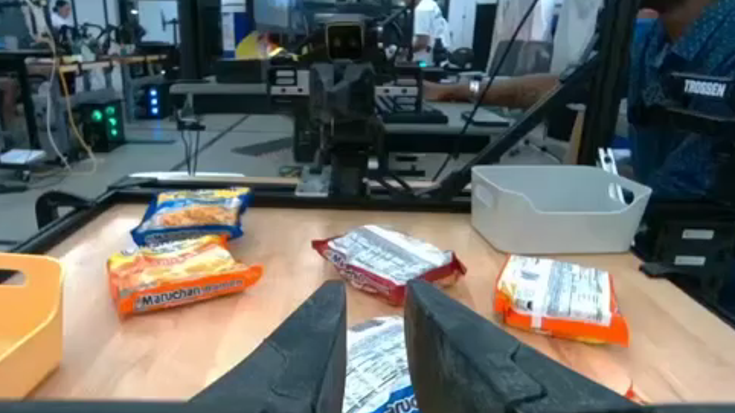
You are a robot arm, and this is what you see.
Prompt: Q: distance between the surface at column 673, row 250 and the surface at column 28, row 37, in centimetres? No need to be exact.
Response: 416cm.

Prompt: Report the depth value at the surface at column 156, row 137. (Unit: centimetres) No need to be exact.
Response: 495cm.

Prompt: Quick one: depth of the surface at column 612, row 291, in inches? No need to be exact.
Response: 18in.

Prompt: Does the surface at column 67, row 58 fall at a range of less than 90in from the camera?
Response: No.

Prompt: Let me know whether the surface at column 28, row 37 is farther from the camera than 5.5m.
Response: No.

